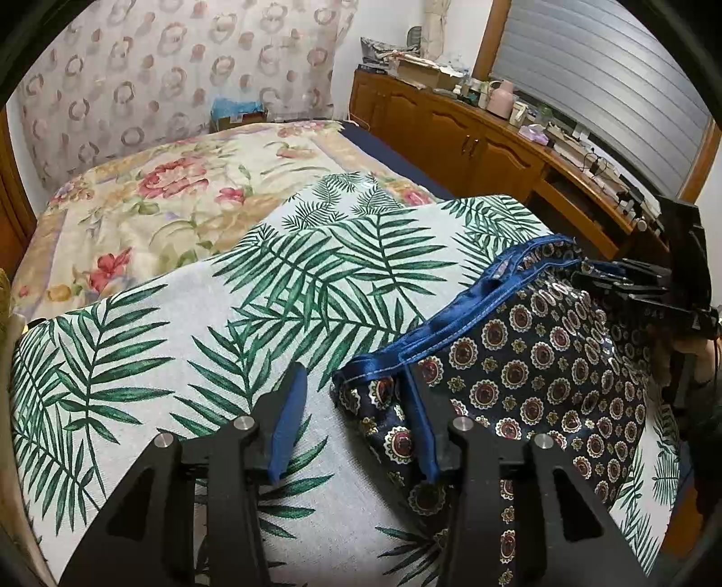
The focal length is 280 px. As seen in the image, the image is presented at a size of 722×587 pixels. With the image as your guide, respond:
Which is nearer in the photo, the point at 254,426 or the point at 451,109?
the point at 254,426

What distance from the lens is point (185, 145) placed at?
82.6cm

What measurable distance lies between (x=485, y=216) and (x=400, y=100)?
1594 millimetres

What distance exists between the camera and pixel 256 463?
0.065 meters

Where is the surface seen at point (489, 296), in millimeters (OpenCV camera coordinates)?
(76, -4, 143)

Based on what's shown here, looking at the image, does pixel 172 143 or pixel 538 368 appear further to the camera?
pixel 172 143

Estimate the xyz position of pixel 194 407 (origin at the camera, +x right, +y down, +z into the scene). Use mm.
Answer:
(-74, 48, 108)

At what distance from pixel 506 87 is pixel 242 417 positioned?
179.8 centimetres

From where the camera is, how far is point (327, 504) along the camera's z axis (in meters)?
0.096

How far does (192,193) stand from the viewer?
0.622 m

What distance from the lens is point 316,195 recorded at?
62.7 cm

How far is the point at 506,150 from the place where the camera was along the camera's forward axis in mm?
1001

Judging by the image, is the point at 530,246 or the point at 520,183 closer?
the point at 530,246

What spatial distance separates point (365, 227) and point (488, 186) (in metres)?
1.261

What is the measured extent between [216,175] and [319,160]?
0.335 meters

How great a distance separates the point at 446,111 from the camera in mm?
1155

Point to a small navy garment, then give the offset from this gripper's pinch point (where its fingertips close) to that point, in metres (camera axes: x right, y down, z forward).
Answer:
[533, 375], offset (0.099, 0.005, -0.003)

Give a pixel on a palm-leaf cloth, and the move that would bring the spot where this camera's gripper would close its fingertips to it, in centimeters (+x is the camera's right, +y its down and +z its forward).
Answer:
[226,343], offset (-6.5, -1.4, 0.0)

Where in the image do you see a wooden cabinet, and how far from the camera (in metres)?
[474,140], 1.109 metres

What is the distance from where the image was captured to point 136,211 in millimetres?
545
